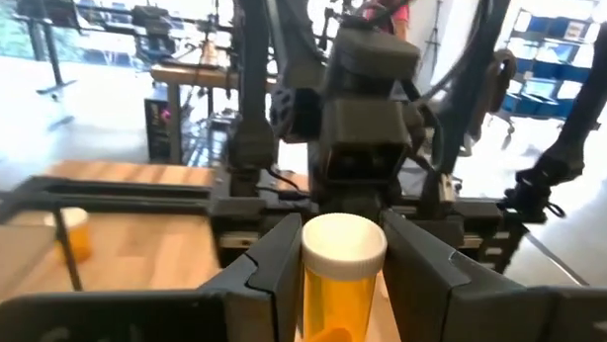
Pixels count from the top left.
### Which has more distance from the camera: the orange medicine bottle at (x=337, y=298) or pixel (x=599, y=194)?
Pixel (x=599, y=194).

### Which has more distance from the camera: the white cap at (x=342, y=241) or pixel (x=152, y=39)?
Pixel (x=152, y=39).

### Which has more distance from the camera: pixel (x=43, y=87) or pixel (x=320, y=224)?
Pixel (x=43, y=87).

